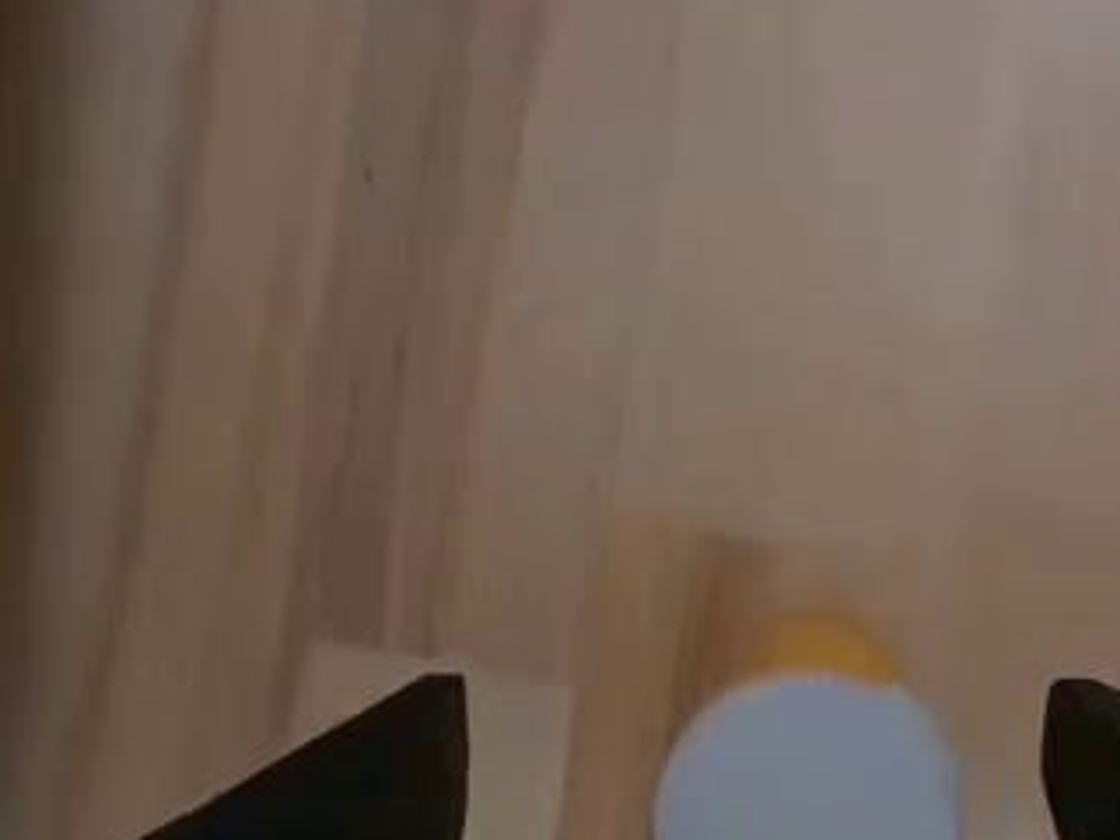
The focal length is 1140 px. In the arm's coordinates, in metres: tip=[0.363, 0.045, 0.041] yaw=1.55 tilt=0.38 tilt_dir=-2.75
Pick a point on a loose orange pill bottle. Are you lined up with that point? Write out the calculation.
Loose orange pill bottle: at (813, 820)
Where the gripper would land: (782, 741)
Gap right in the image ≈ 0.003 m
Gap up in the image ≈ -0.006 m
Image right, in the arm's axes = (cos(yaw), sin(yaw)) = (cos(1.55), sin(1.55)) = (0.021, 1.000)
Image up, in the arm's axes = (-sin(yaw), cos(yaw)) = (-1.000, 0.021)
Move = gap right × image right + gap up × image up = 0.003 × (0.021, 1.000) + (-0.006) × (-1.000, 0.021) = (0.006, 0.003) m
Goal = tip + move = (0.363, 0.045) + (0.006, 0.003) = (0.369, 0.048) m
Length of the move = √(0.006² + 0.003²) = 0.007 m
Lined up (within 0.02 m)? 0.007 < 0.02, so yes
